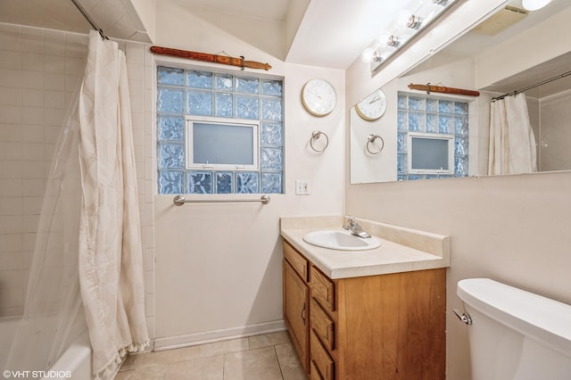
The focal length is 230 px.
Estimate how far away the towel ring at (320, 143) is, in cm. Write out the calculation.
Opposite edges: (318, 130), (318, 153)
Real size ≈ 18.2 cm
Size in the image = 153 - 130 = 23 px
Distance = focal length × real size / size in the image = 230 × 18.2 / 23 = 182.0 cm
